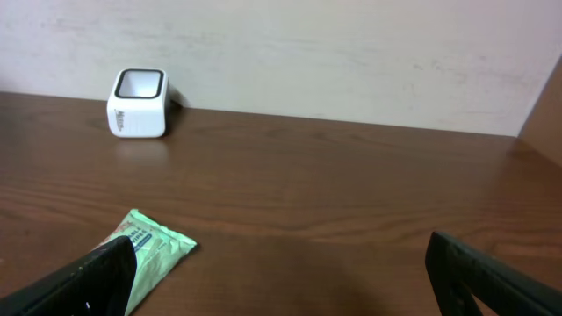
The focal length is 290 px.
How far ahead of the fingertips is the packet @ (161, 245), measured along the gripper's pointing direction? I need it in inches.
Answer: 5
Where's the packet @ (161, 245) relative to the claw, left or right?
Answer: left
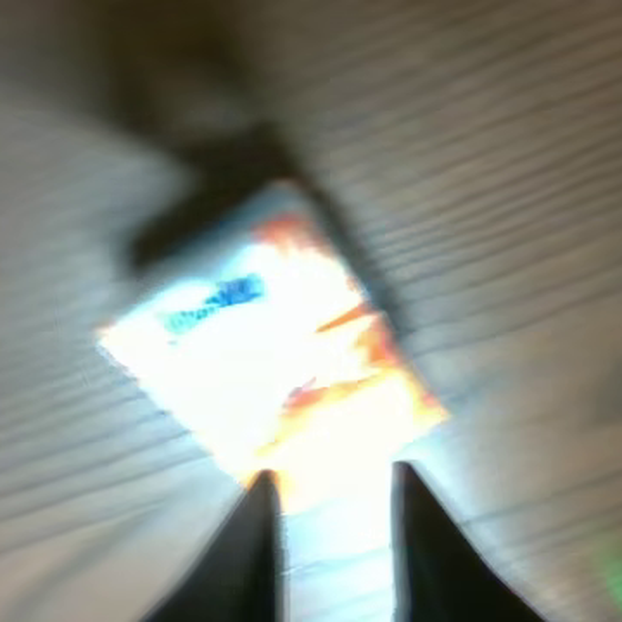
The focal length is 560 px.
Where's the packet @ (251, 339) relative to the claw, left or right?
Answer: left
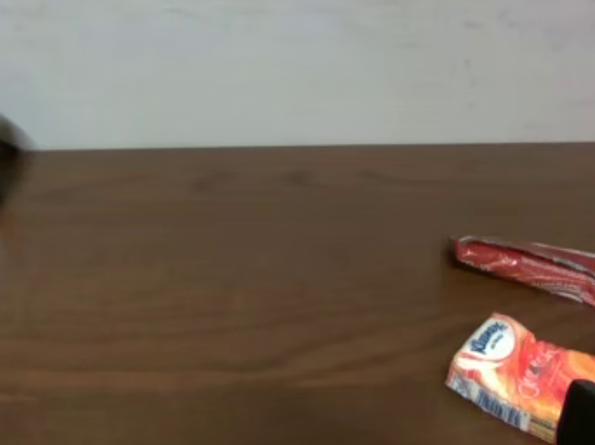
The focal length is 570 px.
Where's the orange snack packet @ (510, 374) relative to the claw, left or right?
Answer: right
